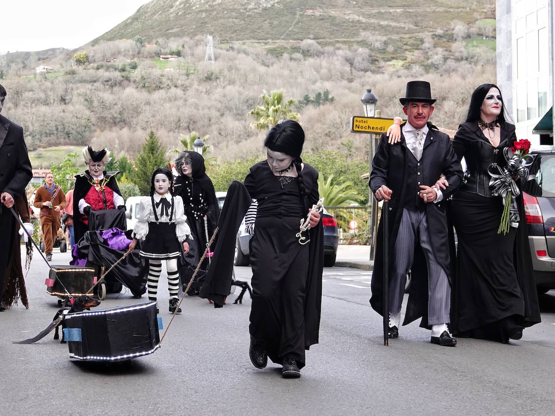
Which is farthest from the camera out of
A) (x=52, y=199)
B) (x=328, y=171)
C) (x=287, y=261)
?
(x=328, y=171)

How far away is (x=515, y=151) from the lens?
790 centimetres

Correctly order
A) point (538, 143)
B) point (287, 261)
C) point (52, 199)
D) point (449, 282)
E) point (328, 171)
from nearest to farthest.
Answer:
point (287, 261) → point (449, 282) → point (52, 199) → point (538, 143) → point (328, 171)

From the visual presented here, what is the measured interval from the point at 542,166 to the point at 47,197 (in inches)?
516

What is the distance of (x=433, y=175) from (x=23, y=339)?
397 cm

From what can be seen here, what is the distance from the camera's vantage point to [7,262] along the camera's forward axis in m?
7.68

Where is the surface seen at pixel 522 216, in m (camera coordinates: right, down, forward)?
(2.28, 0.08, 8.05)

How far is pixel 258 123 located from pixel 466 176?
4766 centimetres

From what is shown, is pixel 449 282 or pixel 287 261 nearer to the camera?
pixel 287 261

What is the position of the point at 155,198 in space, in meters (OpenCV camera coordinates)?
(-1.46, -0.12, 10.27)

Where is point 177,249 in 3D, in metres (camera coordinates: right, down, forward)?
(-1.20, 0.49, 10.32)

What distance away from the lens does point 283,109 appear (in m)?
56.0

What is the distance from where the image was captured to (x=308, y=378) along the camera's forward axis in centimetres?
601

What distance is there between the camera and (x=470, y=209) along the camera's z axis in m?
8.08

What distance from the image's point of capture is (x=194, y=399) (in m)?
5.26

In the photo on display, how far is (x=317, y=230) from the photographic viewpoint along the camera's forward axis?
6336 mm

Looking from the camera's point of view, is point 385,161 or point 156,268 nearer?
point 385,161

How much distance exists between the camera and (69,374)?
5.99 metres

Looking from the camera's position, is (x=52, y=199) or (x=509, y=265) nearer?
(x=509, y=265)

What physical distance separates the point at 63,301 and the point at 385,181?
16.6ft

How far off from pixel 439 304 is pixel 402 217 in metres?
0.85

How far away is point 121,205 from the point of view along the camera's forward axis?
12.0 m

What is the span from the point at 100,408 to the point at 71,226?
39.1 ft
